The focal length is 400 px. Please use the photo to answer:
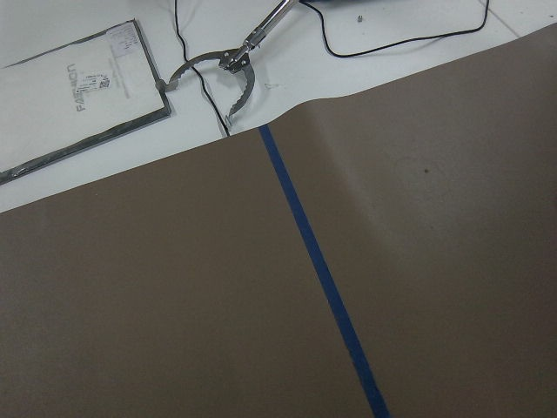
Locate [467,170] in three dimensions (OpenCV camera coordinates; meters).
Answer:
(0.167, -0.036, 0.358)

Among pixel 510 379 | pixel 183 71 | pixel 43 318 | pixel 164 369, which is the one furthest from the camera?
pixel 183 71

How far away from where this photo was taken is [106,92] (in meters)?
0.64

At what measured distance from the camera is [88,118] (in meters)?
0.61

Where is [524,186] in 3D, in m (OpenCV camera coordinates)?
(0.208, -0.021, 0.342)

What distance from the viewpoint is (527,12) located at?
1.997 ft

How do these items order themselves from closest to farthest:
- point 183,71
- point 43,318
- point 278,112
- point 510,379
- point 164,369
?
point 510,379
point 164,369
point 43,318
point 278,112
point 183,71

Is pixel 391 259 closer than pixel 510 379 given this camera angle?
No

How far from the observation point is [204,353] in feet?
1.01

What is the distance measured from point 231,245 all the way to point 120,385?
5.37 inches

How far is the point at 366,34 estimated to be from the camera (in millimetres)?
632

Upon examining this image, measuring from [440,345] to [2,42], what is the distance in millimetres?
883

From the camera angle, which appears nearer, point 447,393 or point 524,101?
point 447,393

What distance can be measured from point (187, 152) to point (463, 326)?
293 mm

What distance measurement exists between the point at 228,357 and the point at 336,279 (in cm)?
10.2

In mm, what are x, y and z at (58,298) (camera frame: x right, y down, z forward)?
(-190, 75, 348)

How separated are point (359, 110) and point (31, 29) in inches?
27.26

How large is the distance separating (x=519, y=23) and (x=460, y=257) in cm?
47.5

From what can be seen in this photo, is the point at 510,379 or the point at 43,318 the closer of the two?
the point at 510,379

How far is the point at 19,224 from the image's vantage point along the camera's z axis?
0.40 m

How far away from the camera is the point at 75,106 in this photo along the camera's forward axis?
63.0cm

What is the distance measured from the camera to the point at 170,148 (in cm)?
56.2

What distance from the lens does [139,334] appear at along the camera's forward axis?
0.32 metres
